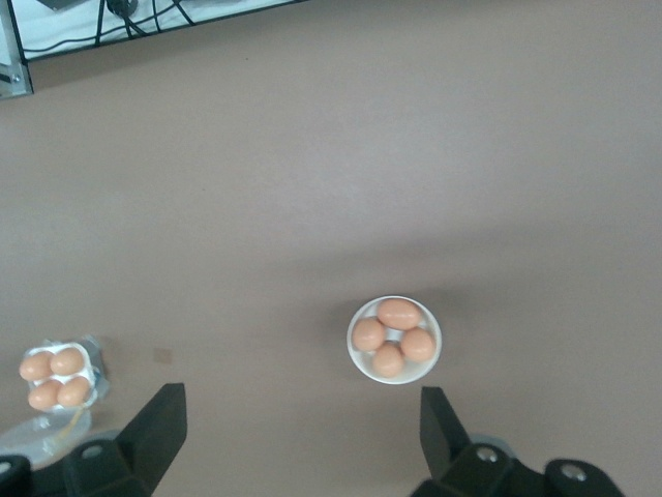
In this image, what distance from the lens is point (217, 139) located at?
0.564 meters

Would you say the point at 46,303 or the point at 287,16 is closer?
the point at 287,16

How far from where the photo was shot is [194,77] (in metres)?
0.558

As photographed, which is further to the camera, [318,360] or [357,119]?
[318,360]

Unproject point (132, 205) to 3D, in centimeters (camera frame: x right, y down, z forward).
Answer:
(-29.7, -6.6, 58.9)

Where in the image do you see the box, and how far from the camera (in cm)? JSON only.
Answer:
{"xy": [59, 379], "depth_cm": 59.7}

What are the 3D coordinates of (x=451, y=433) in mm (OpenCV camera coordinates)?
(34, 53, 115)

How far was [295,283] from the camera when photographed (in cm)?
57.6

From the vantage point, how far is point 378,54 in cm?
52.9

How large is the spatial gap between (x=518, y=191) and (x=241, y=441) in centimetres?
54.5

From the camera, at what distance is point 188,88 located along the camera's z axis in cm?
56.1

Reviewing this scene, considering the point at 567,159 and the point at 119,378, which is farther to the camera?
the point at 119,378

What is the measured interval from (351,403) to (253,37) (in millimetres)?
534

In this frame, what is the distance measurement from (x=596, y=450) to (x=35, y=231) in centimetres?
88.5

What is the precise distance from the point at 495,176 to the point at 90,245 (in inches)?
23.48

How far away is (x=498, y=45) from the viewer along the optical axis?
1.678 ft

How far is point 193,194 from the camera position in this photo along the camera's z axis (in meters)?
0.577

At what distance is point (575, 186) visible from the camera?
521 mm
